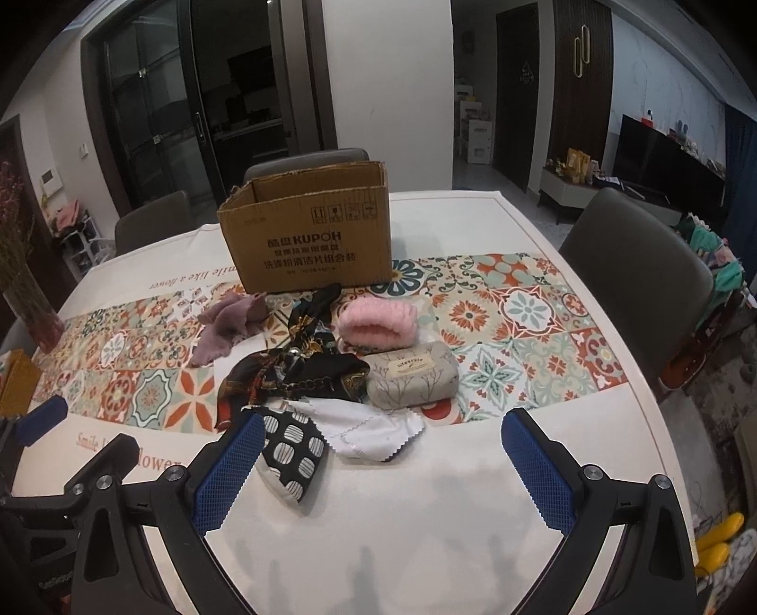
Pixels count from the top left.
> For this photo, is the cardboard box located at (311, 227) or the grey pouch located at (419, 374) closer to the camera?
grey pouch
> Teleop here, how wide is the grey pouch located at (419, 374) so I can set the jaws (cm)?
9.4
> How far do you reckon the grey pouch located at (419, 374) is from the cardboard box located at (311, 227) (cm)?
22.4
